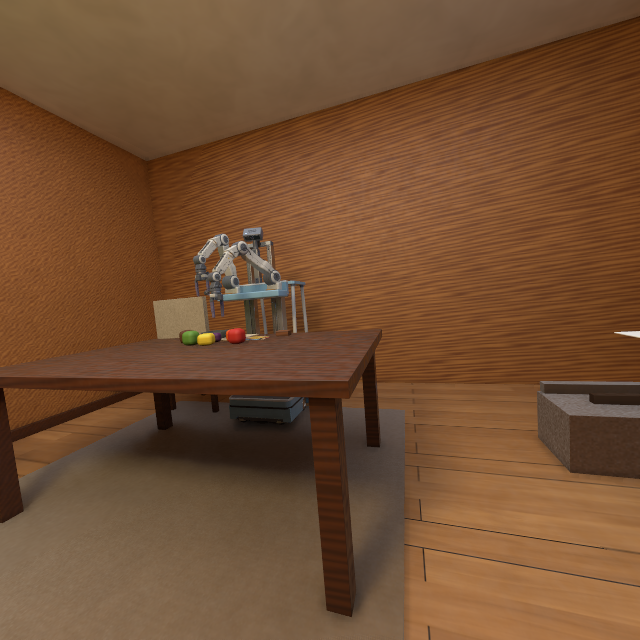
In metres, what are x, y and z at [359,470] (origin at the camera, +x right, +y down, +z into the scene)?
(0.219, 0.833, 1.534)

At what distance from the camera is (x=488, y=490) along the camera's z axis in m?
1.323

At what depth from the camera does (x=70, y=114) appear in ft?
9.057

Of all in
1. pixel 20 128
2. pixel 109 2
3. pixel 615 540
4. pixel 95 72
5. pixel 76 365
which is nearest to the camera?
pixel 615 540

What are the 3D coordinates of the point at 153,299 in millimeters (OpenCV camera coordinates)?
(-2222, -274, 3699)

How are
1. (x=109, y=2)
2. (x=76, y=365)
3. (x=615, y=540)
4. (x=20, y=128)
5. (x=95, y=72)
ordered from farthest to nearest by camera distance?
(x=20, y=128) → (x=95, y=72) → (x=109, y=2) → (x=76, y=365) → (x=615, y=540)

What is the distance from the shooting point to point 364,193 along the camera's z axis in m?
2.936

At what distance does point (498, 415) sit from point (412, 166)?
7.855 ft

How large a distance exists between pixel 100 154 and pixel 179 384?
3.670 metres

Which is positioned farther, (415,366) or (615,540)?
(415,366)

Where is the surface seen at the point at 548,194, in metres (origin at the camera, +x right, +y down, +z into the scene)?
(2.040, -1.120, 2.475)

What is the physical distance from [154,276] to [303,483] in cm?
344.1

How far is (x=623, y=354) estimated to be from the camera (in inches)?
95.51

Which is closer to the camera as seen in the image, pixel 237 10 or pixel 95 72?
pixel 237 10

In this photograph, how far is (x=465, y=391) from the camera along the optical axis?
8.561 feet

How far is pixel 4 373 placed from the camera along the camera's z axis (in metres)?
1.264

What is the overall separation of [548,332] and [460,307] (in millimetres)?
781

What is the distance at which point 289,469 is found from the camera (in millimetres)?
1595

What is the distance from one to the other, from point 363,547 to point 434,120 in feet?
11.057

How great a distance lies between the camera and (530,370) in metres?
2.643

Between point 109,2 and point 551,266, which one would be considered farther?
point 551,266

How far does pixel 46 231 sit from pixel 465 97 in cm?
414.0

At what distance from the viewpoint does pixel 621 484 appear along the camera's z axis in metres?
1.293
